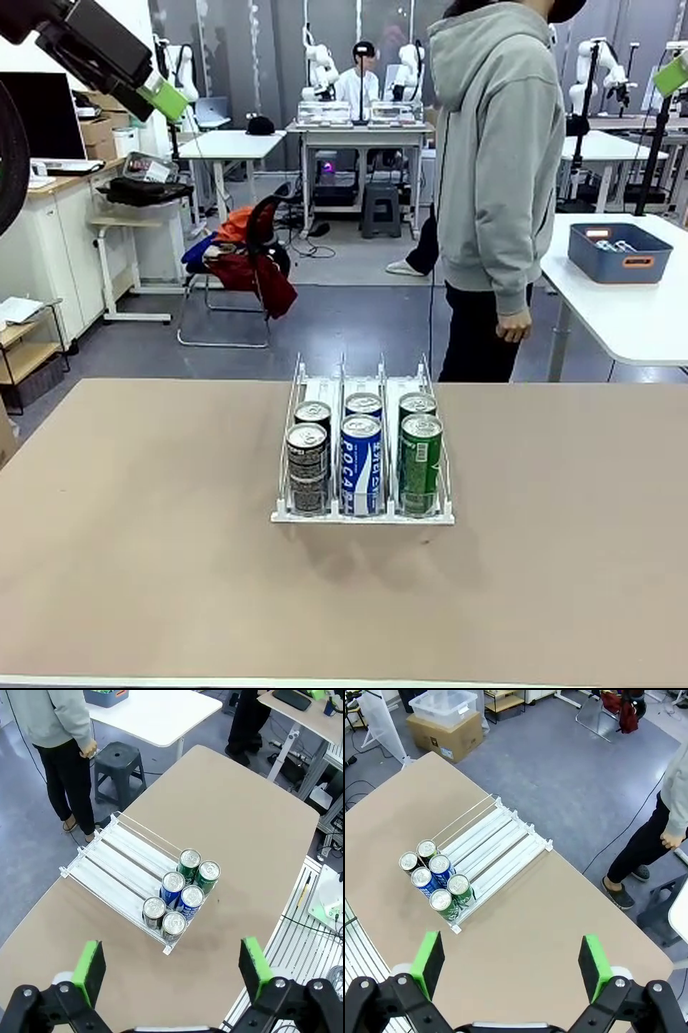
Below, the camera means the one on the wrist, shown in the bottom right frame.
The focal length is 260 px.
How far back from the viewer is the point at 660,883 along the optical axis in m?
1.704

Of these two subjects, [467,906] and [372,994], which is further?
[467,906]

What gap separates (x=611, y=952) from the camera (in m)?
0.645

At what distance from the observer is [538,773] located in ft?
6.844

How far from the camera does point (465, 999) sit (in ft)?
1.945

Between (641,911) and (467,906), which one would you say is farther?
(641,911)

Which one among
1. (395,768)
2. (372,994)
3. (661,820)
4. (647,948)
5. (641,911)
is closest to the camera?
(372,994)

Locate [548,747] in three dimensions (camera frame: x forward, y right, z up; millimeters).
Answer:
(2239, 311, 1070)

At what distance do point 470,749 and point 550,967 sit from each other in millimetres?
2070

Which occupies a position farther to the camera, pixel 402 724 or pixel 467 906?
pixel 402 724

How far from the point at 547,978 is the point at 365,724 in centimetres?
335.7

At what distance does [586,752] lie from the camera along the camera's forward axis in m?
2.229

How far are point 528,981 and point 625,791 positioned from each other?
1929mm

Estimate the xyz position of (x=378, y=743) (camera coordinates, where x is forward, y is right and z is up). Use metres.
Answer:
(2.306, -1.480, 1.301)

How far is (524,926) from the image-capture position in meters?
0.678

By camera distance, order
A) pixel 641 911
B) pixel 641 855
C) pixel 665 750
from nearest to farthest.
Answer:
pixel 641 855 → pixel 641 911 → pixel 665 750

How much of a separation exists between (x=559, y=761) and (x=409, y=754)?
1.438 metres

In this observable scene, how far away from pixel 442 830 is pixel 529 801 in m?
1.257

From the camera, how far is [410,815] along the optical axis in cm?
83.2

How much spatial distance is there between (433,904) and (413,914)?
0.580 ft

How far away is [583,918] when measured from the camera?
2.255 ft

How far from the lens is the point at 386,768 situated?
2116mm

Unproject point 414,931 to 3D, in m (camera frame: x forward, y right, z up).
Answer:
(0.666, -0.286, -0.198)
